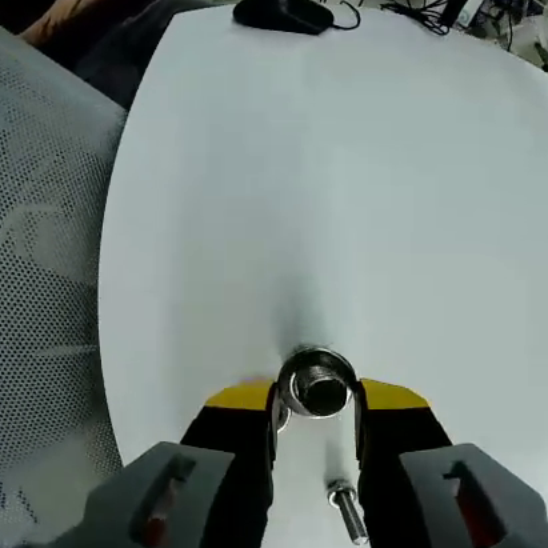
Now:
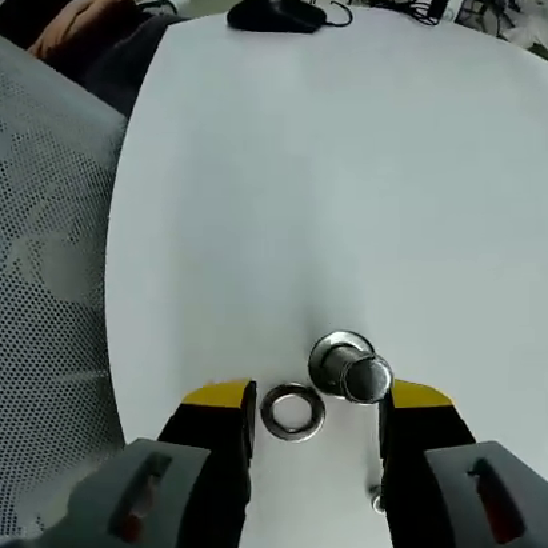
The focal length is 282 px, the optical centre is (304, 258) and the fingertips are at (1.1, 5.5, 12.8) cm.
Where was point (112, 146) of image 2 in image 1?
[110, 137]
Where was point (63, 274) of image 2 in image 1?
[55, 246]
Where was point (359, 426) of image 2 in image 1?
[323, 424]
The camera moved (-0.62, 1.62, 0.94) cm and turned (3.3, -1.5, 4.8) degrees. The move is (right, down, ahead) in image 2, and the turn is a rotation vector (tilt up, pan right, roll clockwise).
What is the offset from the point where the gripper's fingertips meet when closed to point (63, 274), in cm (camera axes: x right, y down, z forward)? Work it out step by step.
In image 1: (55, 246)
Lens distortion: too large to triangulate
Estimated depth: about 14.2 cm
Right of the camera: about -16.7 cm
Down from the camera: about 1.0 cm
From the fingertips = (right, down, depth) - fingertips = (-16.7, 1.0, 14.2) - (1.1, 5.5, 12.8) = (-17.8, -4.5, 1.4) cm
Between the fingers? no
